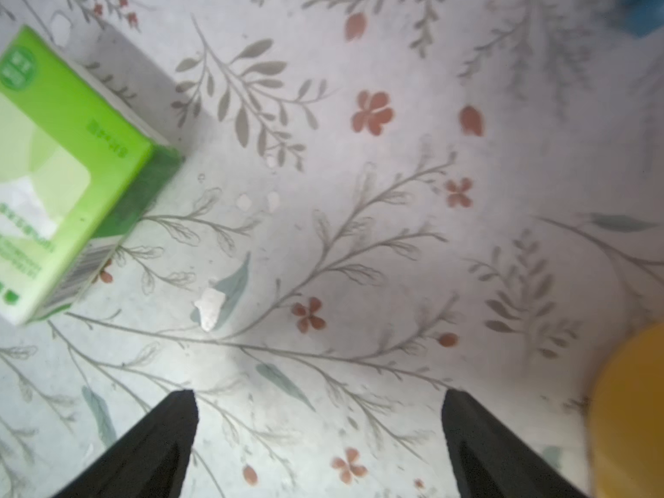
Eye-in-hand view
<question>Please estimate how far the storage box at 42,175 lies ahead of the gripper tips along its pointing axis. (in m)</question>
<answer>0.026 m</answer>
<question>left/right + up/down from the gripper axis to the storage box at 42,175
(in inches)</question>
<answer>3.4 in left, 2.6 in up</answer>
